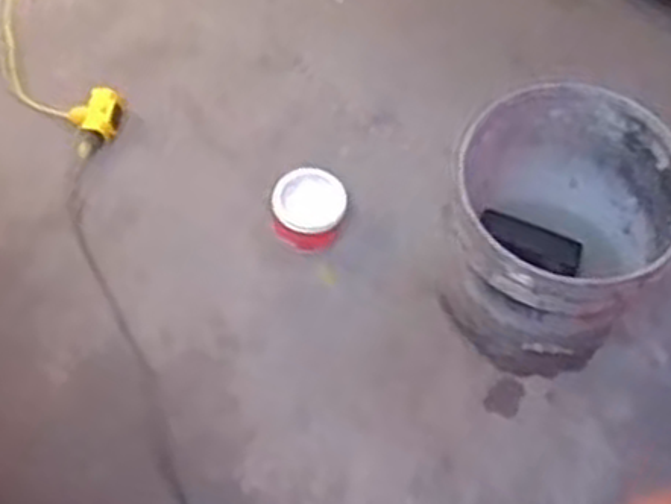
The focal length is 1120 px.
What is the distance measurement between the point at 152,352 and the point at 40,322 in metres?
0.170

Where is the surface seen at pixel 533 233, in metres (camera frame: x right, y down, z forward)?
(0.284, -0.027, 1.611)

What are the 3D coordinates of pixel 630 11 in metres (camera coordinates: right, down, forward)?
(0.508, -0.414, 1.953)

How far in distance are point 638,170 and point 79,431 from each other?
2.711 feet

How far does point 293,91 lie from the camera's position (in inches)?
72.72

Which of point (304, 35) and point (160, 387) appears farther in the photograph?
point (304, 35)

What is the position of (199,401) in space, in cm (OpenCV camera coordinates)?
(-18.8, 20.7, 153.6)

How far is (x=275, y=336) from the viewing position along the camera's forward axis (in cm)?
160.5

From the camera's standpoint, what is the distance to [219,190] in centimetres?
171.3

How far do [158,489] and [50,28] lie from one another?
32.77 inches

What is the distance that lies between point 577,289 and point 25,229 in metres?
0.817

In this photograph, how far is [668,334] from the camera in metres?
1.642

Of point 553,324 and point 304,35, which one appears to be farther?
point 304,35

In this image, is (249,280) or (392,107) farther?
(392,107)

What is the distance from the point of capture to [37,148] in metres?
1.726

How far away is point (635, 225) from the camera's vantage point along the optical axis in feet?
5.026

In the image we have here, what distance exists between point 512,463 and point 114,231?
66.7 cm

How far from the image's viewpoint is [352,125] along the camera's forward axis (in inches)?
70.98

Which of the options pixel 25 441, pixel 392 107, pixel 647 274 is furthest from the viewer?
pixel 392 107

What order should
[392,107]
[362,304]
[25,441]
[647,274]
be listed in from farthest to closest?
[392,107] > [362,304] > [25,441] > [647,274]

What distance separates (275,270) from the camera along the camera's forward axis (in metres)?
1.657

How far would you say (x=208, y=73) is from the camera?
183.6cm

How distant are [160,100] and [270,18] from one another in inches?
10.79
